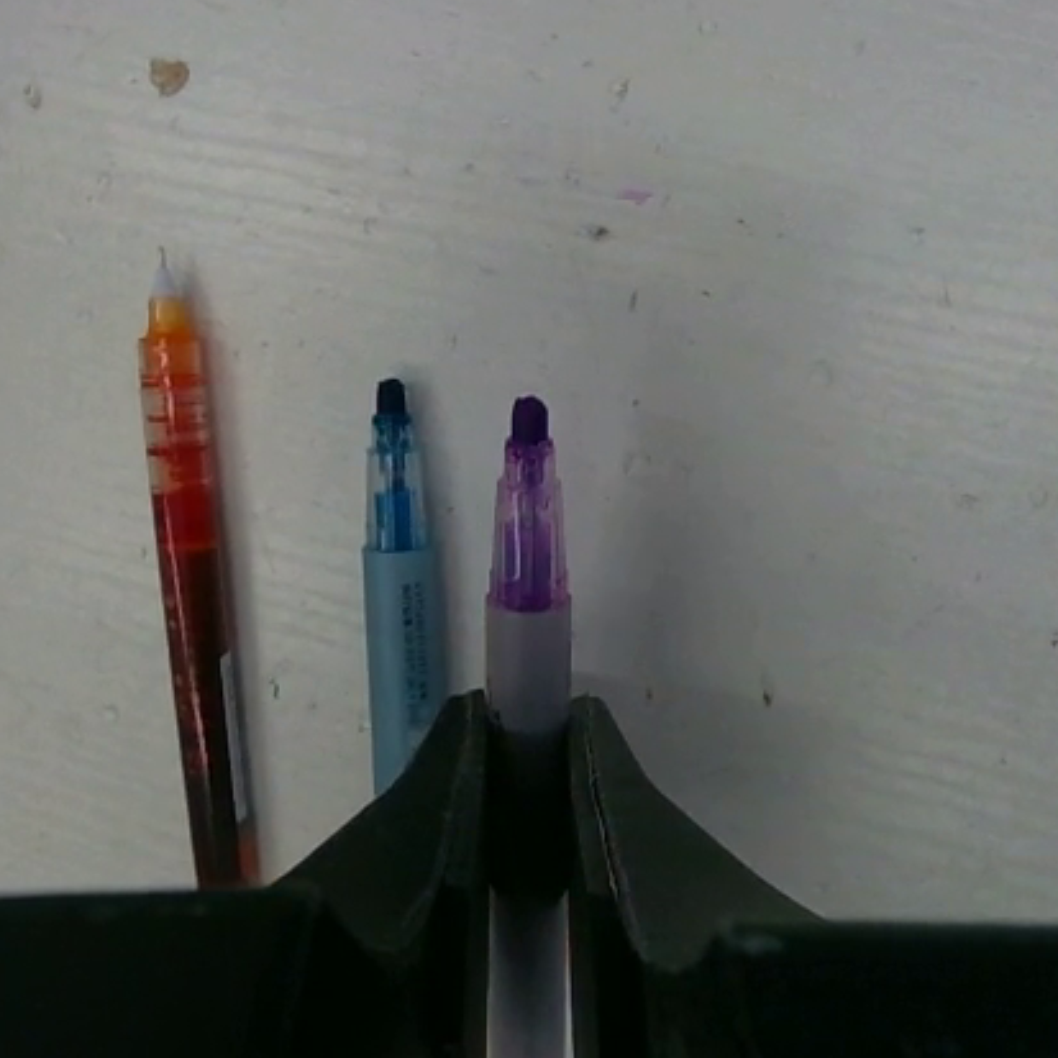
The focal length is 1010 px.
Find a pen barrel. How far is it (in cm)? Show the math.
Position in the image: (400, 577)
Opposite edges: (370, 671), (444, 667)
Apparent span = √((444 - 370)² + (671 - 667)²) = 74 px
Physical span ≈ 1.2 cm
Depth = focal length × physical span / apparent span = 1010 × 1.2 / 74 = 16.4 cm
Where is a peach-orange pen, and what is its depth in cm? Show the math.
Position in the image: (172, 352)
Opposite edges: (159, 573), (222, 566)
Apparent span = √((222 - 159)² + (573 - 566)²) = 63 px
Physical span ≈ 1.0 cm
Depth = focal length × physical span / apparent span = 1010 × 1.0 / 63 = 16.0 cm
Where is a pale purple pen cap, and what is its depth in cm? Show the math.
Position in the image: (526, 572)
Opposite edges: (529, 398), (529, 610)
Apparent span = 610 - 398 = 212 px
Physical span ≈ 2.6 cm
Depth = focal length × physical span / apparent span = 1010 × 2.6 / 212 = 12.4 cm
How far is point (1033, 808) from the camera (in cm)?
15.1
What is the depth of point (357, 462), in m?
0.160
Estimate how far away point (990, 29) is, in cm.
13.3
